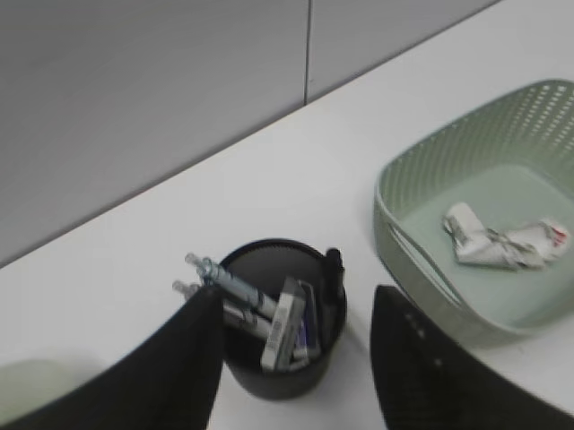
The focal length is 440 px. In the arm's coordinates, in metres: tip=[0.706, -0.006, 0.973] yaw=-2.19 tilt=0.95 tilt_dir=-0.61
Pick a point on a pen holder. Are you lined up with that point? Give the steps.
Pen holder: at (276, 386)
Spot straight below the gripper: (294, 425)
Offset right in the image ~ -0.010 m
Offset up in the image ~ 0.011 m
Image right, in the arm's axes = (cos(yaw), sin(yaw)) = (cos(-2.19), sin(-2.19)) = (-0.580, -0.814)
Image up, in the arm's axes = (-sin(yaw), cos(yaw)) = (0.814, -0.580)
Move = offset right * image right + offset up * image up = -0.010 * (-0.580, -0.814) + 0.011 * (0.814, -0.580) = (0.015, 0.002) m
Target = tip + move = (0.706, -0.006) + (0.015, 0.002) = (0.721, -0.004) m
Length of the move = sqrt(0.015**2 + 0.002**2) = 0.015 m
Lined up (within 0.02 m)? 0.015 < 0.02, so yes
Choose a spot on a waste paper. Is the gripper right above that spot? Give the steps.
Waste paper: at (502, 243)
Spot straight below the gripper: (294, 425)
Offset right in the image ~ 0.163 m
Offset up in the image ~ 0.127 m
Image right, in the arm's axes = (cos(yaw), sin(yaw)) = (cos(-2.19), sin(-2.19)) = (-0.580, -0.814)
Image up, in the arm's axes = (-sin(yaw), cos(yaw)) = (0.814, -0.580)
Move = offset right * image right + offset up * image up = 0.163 * (-0.580, -0.814) + 0.127 * (0.814, -0.580) = (0.009, -0.206) m
Target = tip + move = (0.706, -0.006) + (0.009, -0.206) = (0.715, -0.212) m
Length of the move = sqrt(0.009**2 + (-0.206)**2) = 0.206 m
Lined up (within 0.02 m)? 0.206 >= 0.02, so no
